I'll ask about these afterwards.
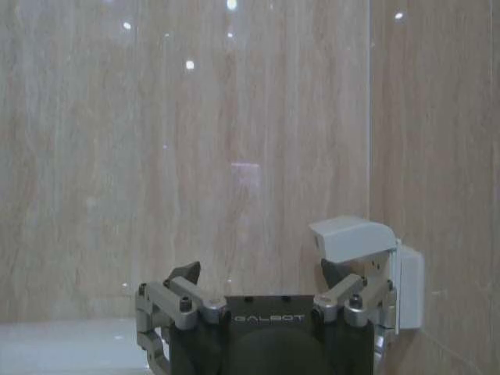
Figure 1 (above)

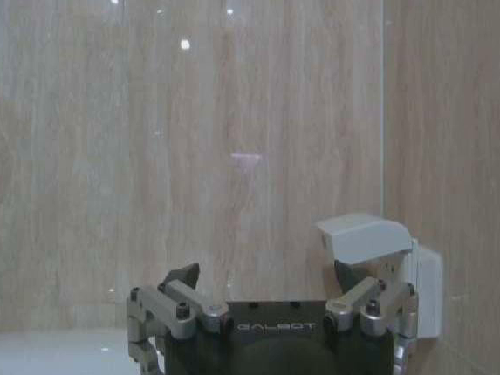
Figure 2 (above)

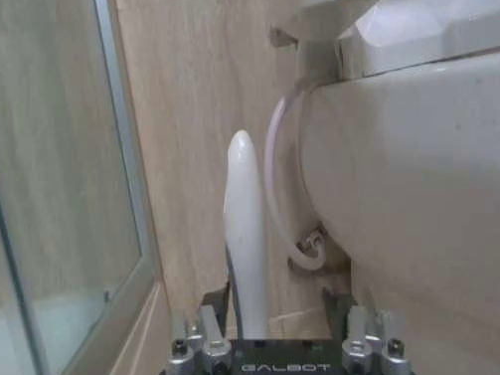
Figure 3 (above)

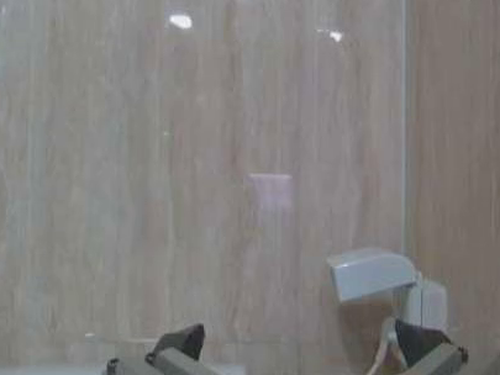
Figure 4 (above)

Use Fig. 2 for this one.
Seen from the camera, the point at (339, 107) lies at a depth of 0.50 m.
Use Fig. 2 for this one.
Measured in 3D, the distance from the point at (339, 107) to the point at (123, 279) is 0.43 m.
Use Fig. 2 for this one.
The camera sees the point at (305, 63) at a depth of 0.50 m.
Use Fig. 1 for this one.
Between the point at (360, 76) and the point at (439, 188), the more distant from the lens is the point at (360, 76).
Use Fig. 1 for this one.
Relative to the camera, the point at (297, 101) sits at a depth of 0.50 m.
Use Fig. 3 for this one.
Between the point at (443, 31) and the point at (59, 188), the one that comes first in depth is the point at (443, 31).
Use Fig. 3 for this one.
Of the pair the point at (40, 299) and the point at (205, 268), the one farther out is the point at (205, 268).
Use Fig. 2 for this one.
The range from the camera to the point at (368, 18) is 0.52 m.
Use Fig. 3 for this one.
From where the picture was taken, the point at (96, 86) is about 0.62 m away.
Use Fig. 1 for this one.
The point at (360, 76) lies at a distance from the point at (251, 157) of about 0.26 m.
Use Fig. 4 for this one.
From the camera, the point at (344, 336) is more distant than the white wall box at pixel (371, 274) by 0.10 m.
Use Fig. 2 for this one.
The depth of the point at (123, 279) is 0.48 m.
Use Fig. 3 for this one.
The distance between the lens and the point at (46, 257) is 0.43 m.
